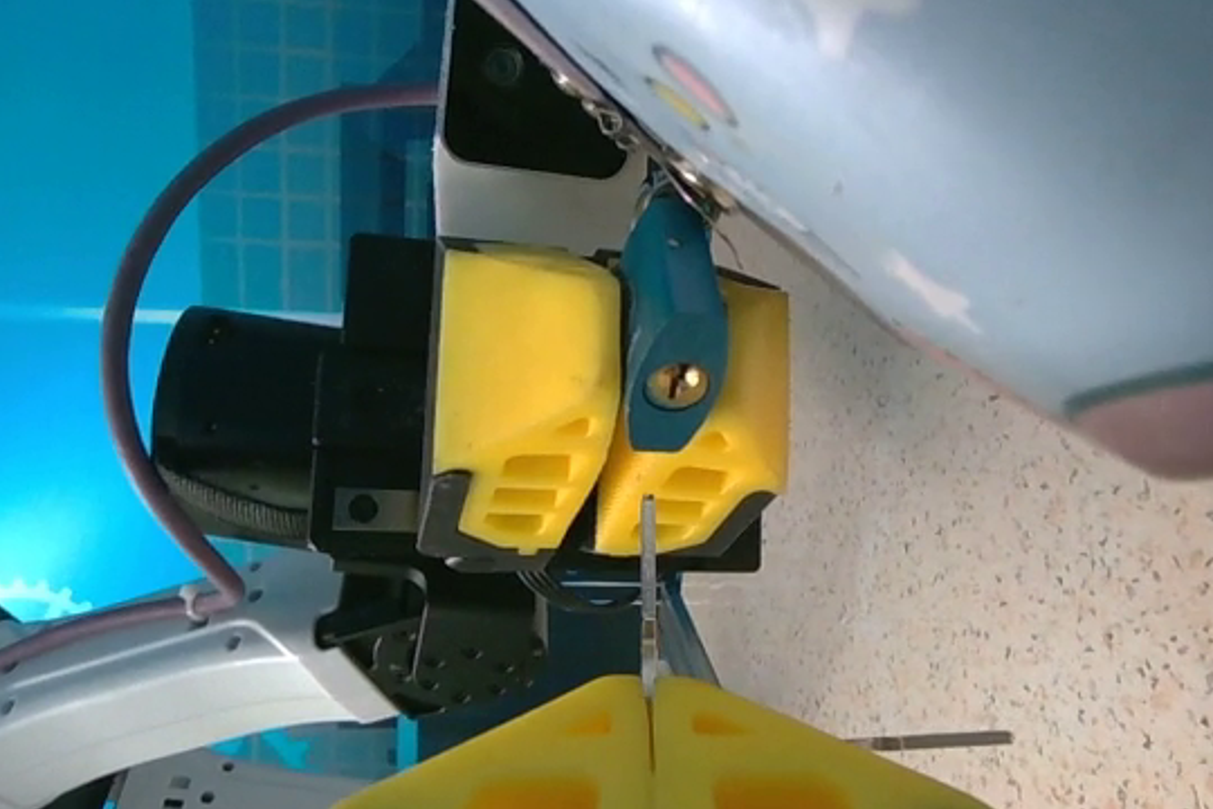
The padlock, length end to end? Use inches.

1.4

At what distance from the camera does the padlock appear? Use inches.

4.2

